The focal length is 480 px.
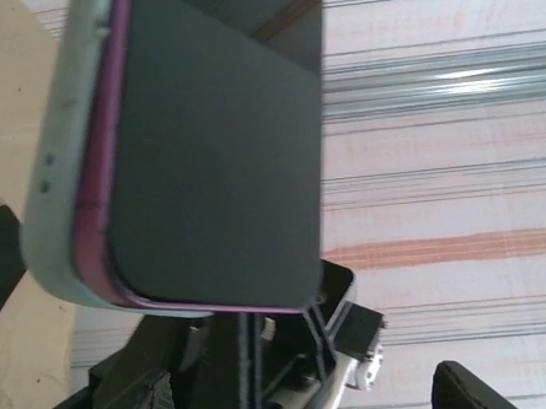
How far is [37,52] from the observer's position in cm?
59.5

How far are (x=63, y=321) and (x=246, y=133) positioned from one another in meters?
0.555

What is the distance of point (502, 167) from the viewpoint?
66.8 centimetres

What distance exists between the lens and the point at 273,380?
143 millimetres

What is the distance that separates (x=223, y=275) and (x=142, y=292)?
19 mm

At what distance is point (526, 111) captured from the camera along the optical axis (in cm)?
69.3

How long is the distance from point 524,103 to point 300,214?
699 millimetres

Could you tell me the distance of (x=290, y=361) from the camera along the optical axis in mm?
151

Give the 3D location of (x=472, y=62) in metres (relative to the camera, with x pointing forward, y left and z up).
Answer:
(0.690, -0.291, 0.207)

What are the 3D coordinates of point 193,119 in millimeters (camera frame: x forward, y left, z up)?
(95, 15, 16)

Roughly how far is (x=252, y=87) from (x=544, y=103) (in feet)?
2.366

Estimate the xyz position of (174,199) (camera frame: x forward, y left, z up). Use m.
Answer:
(0.089, 0.018, 0.001)

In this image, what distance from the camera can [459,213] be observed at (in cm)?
65.3

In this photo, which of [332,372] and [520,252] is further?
[520,252]

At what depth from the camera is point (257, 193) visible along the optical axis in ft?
0.356

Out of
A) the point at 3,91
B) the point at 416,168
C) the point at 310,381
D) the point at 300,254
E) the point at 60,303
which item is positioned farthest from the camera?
the point at 416,168

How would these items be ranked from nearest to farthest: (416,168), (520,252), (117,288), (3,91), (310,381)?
(117,288)
(310,381)
(3,91)
(520,252)
(416,168)

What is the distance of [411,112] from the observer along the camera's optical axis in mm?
719

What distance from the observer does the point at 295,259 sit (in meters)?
0.120

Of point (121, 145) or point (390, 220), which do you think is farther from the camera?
point (390, 220)

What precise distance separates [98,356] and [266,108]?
0.634 meters

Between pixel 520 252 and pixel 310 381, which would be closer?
pixel 310 381

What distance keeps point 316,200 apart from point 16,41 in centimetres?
55.3
